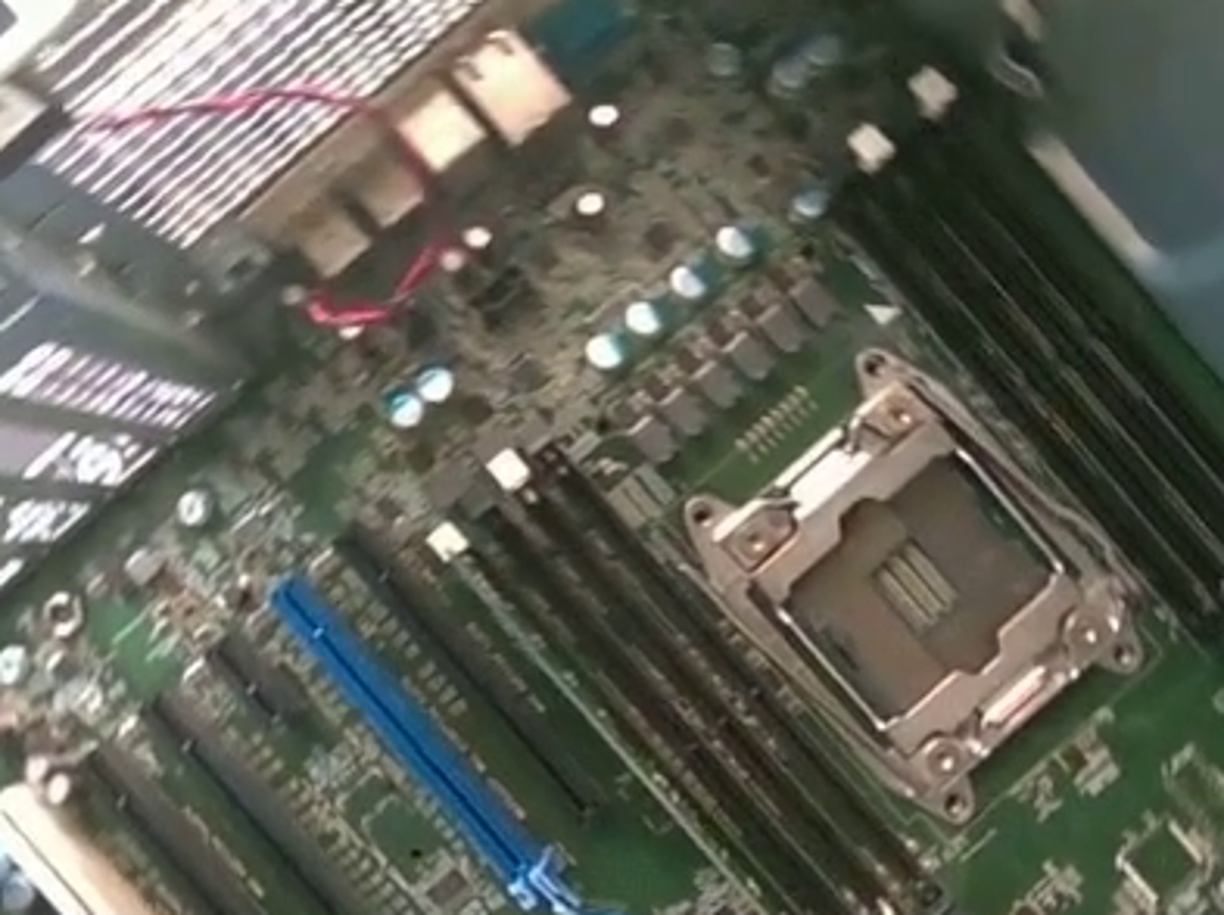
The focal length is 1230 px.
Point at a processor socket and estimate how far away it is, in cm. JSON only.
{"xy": [923, 586], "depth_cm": 30.2}
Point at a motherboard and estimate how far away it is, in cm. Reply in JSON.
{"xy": [724, 524], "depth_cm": 30.0}
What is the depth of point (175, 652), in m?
0.30
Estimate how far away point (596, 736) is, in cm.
30.0
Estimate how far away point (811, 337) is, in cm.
30.3
